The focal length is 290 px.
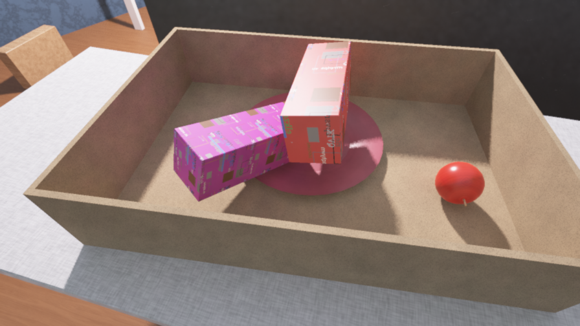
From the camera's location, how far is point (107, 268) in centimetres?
37.3

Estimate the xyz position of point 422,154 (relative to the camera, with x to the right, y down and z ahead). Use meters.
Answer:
(0.231, -0.015, 0.503)

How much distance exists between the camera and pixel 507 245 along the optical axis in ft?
1.287

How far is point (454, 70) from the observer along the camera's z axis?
0.541 metres

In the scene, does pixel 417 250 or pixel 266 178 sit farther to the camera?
pixel 266 178

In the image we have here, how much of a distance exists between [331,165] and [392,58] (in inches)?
9.54

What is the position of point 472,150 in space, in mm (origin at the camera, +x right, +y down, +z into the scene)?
(323, -22, 510)

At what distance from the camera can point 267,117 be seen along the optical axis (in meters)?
0.419

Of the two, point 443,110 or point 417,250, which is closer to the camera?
point 417,250

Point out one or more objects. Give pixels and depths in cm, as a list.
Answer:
- box [229, 150]: 34.5 cm

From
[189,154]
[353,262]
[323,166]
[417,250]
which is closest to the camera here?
[417,250]

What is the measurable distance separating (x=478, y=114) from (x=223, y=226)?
509 millimetres

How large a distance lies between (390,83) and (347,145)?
177 millimetres

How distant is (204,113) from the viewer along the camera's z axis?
57.3cm

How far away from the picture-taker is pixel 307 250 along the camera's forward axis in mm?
308

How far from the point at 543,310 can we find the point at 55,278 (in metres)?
0.594

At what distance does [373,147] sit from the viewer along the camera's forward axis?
1.623ft

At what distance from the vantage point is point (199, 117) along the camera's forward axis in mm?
566
